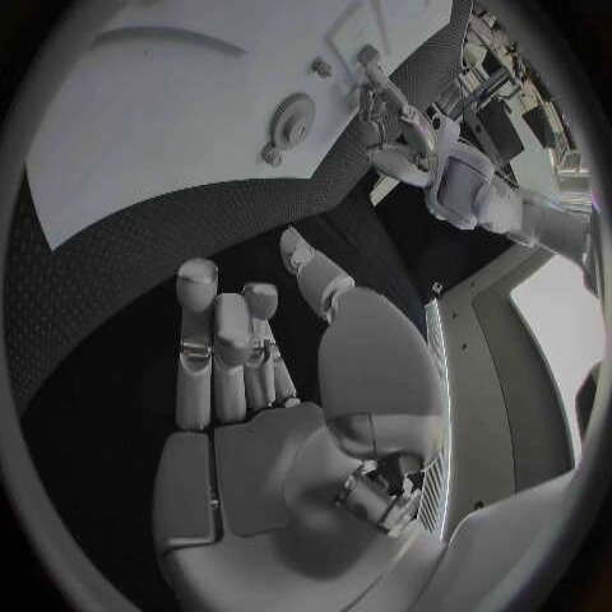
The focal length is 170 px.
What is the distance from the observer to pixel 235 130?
0.398 ft

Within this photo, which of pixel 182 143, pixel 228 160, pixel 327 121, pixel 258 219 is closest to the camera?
pixel 182 143

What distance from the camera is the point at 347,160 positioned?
0.380 m

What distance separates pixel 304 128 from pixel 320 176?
0.220 meters

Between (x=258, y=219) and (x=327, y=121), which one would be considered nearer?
(x=327, y=121)

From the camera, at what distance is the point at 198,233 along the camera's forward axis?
0.205 meters

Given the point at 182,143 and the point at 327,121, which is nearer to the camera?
the point at 182,143

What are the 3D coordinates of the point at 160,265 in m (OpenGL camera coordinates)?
(-0.193, 0.043, -0.181)

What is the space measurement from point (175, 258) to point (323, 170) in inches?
13.03

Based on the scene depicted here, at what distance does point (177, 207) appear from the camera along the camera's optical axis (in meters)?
0.143

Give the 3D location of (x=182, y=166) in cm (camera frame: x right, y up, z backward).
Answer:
(-10.5, 9.8, -10.9)

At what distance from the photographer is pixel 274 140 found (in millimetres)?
157

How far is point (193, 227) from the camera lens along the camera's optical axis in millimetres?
187

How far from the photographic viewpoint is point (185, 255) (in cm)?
21.5

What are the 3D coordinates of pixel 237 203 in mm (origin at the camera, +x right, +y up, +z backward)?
(-96, 122, -227)

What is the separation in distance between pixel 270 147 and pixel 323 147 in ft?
0.438

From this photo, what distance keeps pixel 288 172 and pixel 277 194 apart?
0.045m

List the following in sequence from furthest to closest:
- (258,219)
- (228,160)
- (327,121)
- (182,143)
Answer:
1. (258,219)
2. (327,121)
3. (228,160)
4. (182,143)

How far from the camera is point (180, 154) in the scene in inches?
3.87

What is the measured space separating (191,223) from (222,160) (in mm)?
80

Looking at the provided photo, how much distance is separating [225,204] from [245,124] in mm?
102

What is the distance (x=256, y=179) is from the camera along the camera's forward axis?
0.213m
